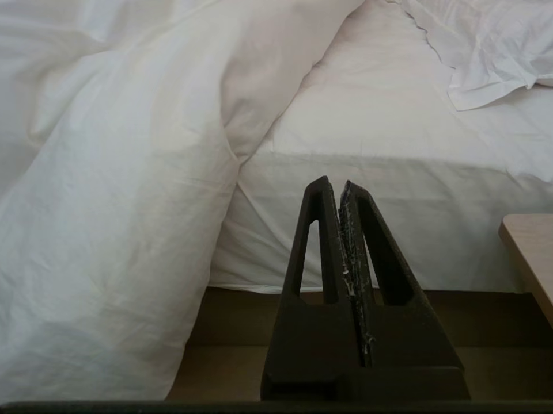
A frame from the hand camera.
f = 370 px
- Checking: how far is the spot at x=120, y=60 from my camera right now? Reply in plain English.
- The distance from the camera to the spot at x=120, y=60 is 45.5 centimeters.
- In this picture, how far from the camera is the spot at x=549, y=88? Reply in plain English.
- The z-distance from the camera to the spot at x=549, y=88 is 53.0 centimeters.
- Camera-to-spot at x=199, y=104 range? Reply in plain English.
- The camera's distance to the spot at x=199, y=104 comes out to 44.5 centimeters.
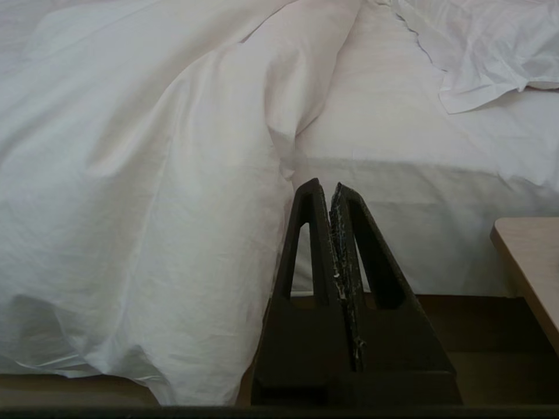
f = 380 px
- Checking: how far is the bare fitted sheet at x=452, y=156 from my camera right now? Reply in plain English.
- The distance from the camera to the bare fitted sheet at x=452, y=156 is 47.4 centimeters.
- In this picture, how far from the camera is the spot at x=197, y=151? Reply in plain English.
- The z-distance from the camera to the spot at x=197, y=151 is 42.2 centimeters.
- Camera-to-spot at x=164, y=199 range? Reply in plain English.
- The camera's distance to the spot at x=164, y=199 comes out to 41.5 centimeters.
